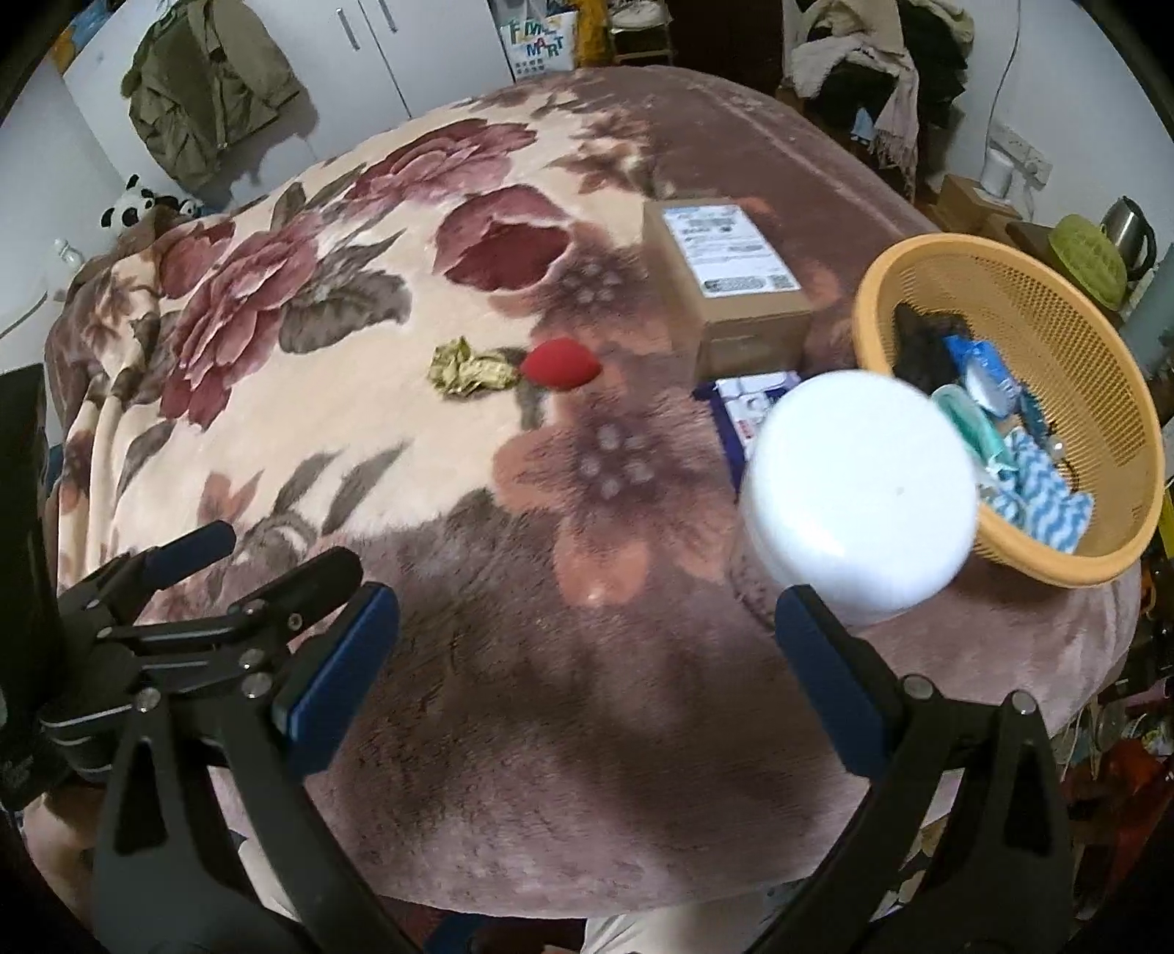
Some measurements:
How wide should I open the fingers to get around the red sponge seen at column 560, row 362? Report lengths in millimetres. 43
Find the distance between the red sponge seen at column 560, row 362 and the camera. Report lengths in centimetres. 32.9
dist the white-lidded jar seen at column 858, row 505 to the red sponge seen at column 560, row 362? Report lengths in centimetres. 24.3
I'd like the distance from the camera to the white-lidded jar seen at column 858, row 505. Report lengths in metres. 0.132
